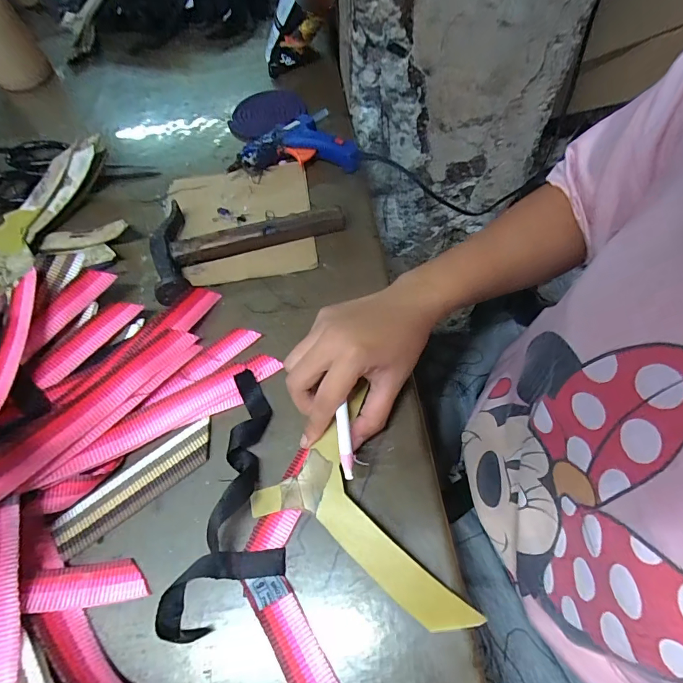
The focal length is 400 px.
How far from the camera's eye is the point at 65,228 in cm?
44.3

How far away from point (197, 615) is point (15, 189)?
0.520 m

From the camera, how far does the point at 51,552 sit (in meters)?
0.279

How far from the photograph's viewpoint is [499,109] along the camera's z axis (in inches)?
16.79

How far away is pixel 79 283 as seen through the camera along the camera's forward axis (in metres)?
0.358

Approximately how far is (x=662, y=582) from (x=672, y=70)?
0.938ft

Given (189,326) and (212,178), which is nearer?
(189,326)

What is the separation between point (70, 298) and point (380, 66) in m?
0.368

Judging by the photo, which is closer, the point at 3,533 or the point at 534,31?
the point at 3,533

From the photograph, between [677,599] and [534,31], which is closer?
[677,599]

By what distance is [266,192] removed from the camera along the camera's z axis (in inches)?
17.88

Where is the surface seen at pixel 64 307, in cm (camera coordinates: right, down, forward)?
(-24.0, -3.0, 35.0)

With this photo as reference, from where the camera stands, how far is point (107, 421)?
311 mm

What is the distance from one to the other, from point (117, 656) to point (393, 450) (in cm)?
21.9

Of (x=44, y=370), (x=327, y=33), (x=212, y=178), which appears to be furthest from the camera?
(x=327, y=33)

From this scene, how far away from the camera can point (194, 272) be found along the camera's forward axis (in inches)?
15.68

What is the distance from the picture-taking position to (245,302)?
0.380 m

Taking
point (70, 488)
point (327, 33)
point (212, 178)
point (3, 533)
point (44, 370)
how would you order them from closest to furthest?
point (3, 533), point (70, 488), point (44, 370), point (212, 178), point (327, 33)

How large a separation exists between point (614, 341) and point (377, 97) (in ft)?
1.267

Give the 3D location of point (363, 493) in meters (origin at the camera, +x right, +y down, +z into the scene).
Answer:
(0.016, 0.108, 0.289)

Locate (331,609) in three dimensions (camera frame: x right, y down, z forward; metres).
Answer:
(-0.006, 0.170, 0.256)

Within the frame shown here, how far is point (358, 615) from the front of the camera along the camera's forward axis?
253 millimetres

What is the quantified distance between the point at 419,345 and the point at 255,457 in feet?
0.492
